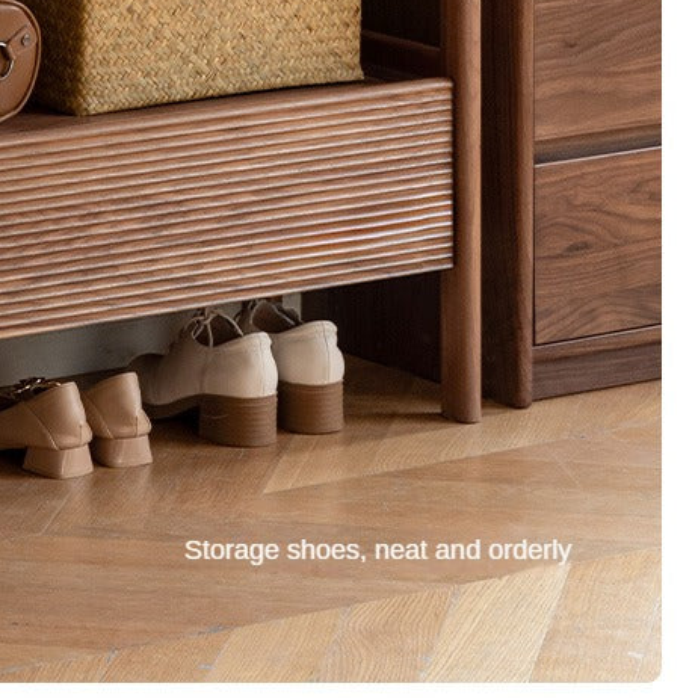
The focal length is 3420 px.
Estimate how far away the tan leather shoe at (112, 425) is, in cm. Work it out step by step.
Edge pixels: (109, 375), (127, 468)
True size parallel to the image plane ≈ 11.3 cm
Apparent size = sqrt((127 - 109)^2 + (468 - 375)^2) = 95 px
Depth = focal length * true size / apparent size = 3420 * 11.3 / 95 = 406.8 cm
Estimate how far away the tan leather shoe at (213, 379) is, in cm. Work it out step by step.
Edge pixels: (130, 367), (276, 367)
True size parallel to the image plane ≈ 17.9 cm
Apparent size = 276 - 130 = 146 px
Depth = focal length * true size / apparent size = 3420 * 17.9 / 146 = 419.3 cm
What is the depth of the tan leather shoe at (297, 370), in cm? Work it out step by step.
Edge pixels: (270, 298), (324, 434)
True size parallel to the image plane ≈ 18.3 cm
Apparent size = sqrt((324 - 270)^2 + (434 - 298)^2) = 146 px
Depth = focal length * true size / apparent size = 3420 * 18.3 / 146 = 428.7 cm
